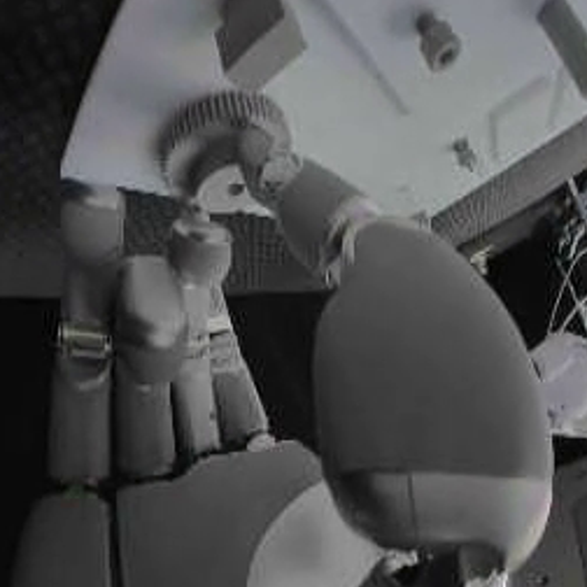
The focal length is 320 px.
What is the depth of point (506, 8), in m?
0.091
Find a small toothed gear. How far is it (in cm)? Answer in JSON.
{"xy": [203, 136], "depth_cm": 11.8}
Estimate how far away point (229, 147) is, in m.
0.119
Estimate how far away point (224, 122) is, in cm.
11.6
